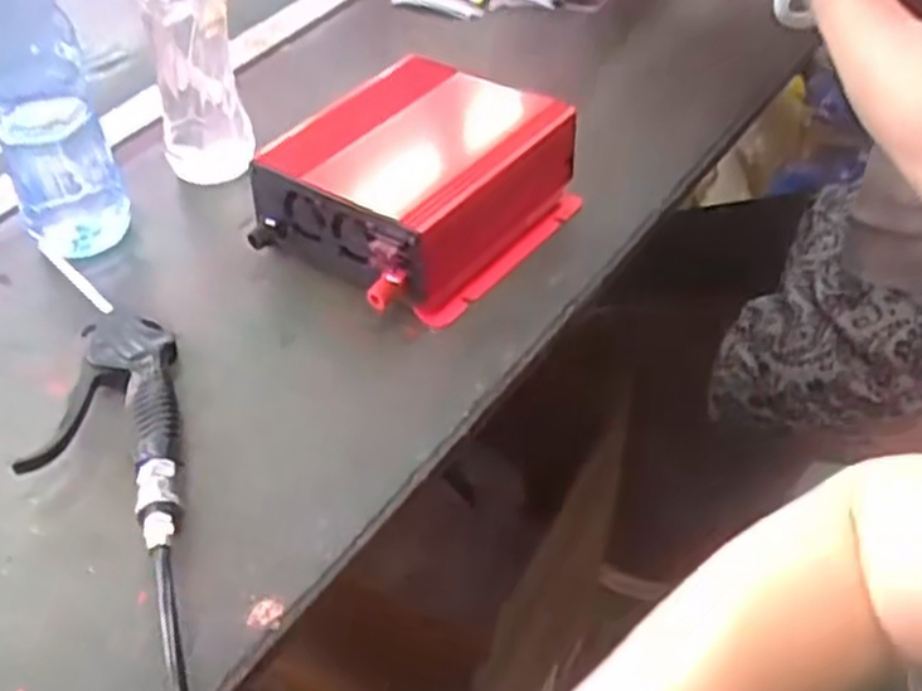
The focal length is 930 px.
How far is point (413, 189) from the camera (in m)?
0.610
